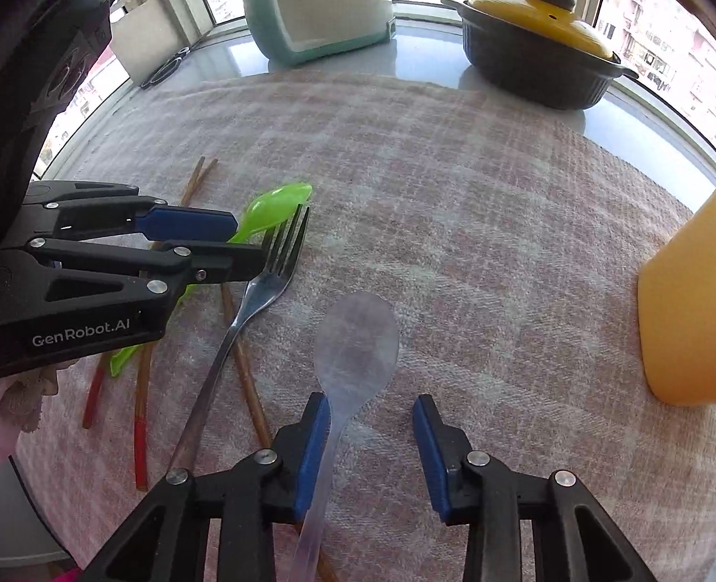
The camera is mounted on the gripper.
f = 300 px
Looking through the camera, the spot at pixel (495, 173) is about 16.5 centimetres away.
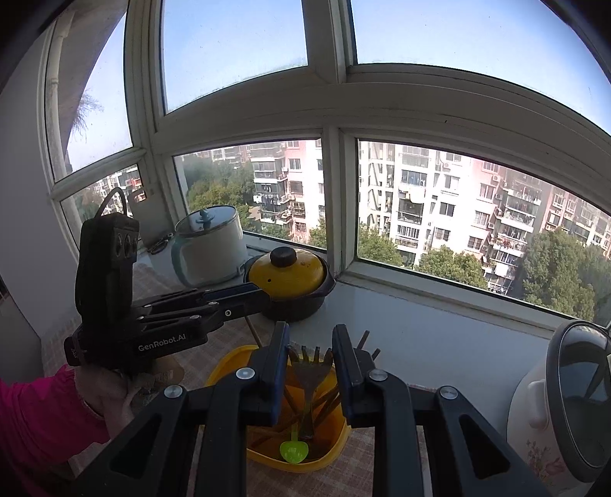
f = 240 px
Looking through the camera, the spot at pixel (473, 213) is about 37.5 centimetres away.
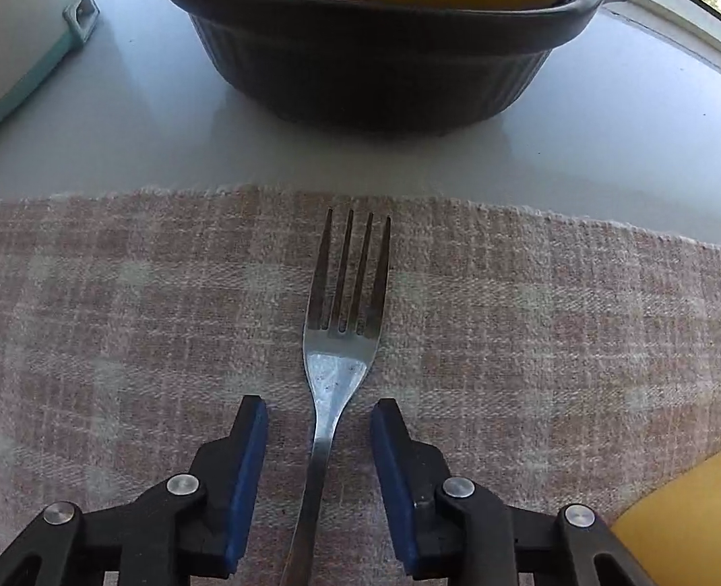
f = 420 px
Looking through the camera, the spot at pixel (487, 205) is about 15.2 centimetres away.
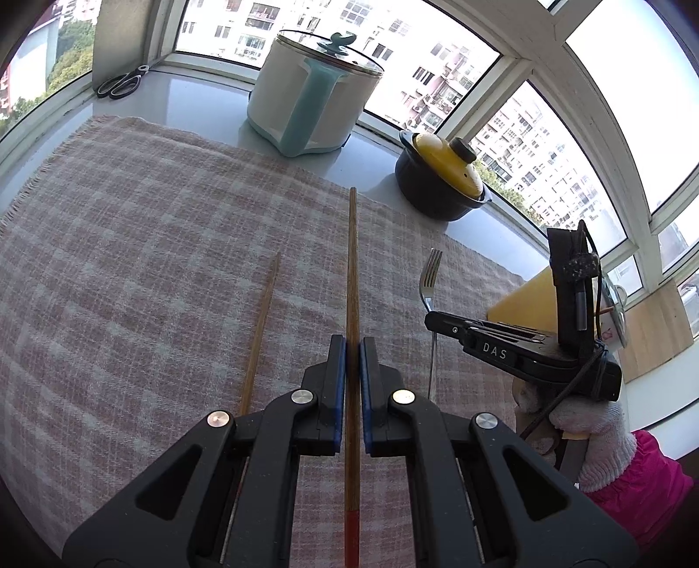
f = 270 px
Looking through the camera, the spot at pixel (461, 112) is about 44.7 centimetres away.
